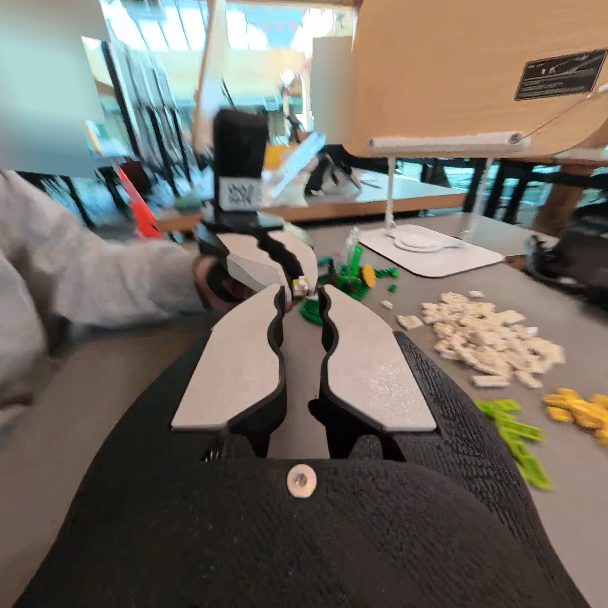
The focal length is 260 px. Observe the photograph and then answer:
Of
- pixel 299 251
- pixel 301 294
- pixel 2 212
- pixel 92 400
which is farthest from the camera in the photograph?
pixel 2 212

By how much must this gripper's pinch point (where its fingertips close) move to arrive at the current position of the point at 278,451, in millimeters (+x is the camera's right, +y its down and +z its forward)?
(-17, 108, 28)

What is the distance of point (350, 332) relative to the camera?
0.094 meters

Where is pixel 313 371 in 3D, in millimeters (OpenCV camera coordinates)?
(9, 61, 230)

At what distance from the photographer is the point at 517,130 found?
12.54 inches

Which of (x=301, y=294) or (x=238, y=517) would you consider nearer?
(x=238, y=517)

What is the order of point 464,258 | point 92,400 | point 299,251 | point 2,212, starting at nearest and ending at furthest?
point 299,251 → point 92,400 → point 2,212 → point 464,258

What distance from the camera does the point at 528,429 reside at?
0.171 meters

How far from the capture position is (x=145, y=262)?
0.276 meters

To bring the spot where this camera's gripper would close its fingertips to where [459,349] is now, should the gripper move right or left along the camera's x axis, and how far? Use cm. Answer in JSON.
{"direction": "right", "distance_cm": 14.0}

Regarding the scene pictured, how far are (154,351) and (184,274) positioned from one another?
0.281 feet

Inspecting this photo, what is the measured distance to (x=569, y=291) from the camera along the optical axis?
12.58 inches

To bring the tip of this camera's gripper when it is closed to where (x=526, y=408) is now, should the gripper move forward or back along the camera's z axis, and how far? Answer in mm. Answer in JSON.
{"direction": "forward", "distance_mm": 45}

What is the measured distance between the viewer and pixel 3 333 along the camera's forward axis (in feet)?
0.621

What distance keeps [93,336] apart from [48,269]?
8.1 centimetres

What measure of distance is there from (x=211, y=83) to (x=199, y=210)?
22.9 centimetres

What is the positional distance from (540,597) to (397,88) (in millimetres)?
521

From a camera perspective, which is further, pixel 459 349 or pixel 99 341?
pixel 99 341

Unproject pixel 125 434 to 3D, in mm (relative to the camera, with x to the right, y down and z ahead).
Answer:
(-43, 32, 62)

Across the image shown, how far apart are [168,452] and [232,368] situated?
0.027 metres

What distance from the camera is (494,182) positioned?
5.518 feet

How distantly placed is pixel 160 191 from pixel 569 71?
5.249 metres

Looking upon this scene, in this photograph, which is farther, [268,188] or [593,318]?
[268,188]

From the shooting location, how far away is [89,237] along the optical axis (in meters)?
0.294

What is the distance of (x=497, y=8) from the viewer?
1.016 ft

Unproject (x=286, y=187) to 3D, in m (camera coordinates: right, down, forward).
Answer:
(-0.056, -0.364, 0.800)

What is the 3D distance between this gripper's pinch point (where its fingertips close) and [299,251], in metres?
0.047
